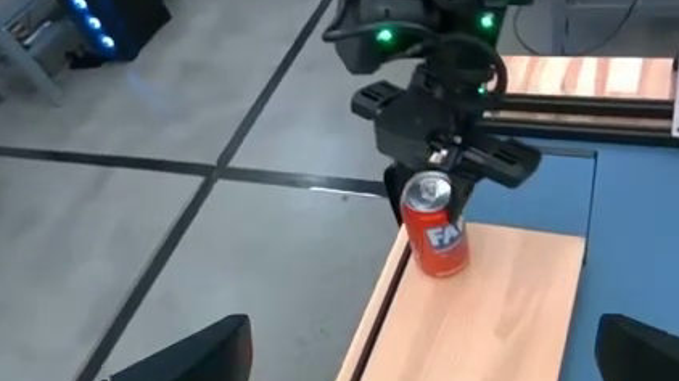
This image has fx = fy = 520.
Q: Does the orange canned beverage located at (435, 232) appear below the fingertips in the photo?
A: No.
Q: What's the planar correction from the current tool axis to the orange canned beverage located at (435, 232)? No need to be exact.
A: 2 inches right, 5 inches down.
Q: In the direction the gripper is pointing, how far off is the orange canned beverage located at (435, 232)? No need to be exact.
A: 17 inches.
